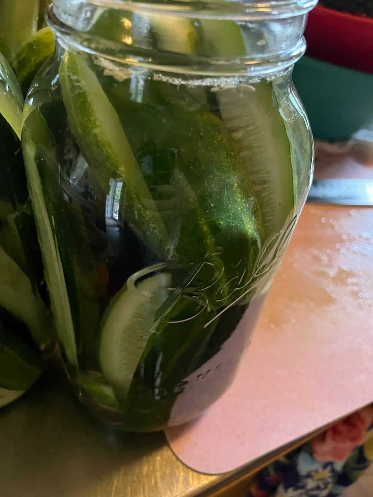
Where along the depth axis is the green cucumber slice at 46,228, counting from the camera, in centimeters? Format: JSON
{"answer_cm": 26.3}
